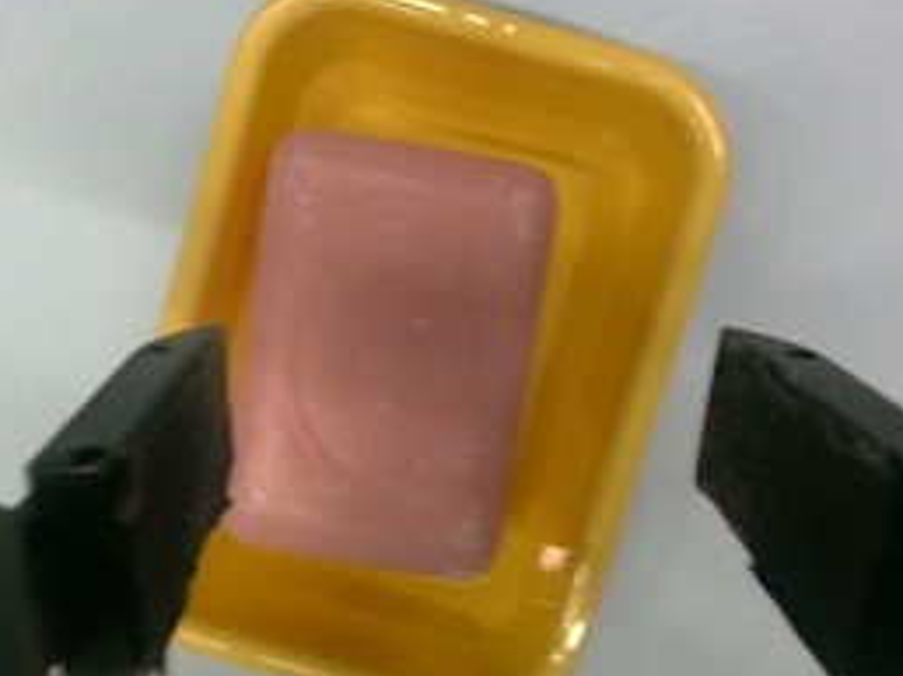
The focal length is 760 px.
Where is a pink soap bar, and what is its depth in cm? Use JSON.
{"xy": [393, 348], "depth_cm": 13.3}
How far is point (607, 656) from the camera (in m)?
0.18
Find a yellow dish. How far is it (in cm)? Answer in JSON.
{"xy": [628, 348], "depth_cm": 14.3}
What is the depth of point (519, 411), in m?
0.14
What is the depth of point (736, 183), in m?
0.17
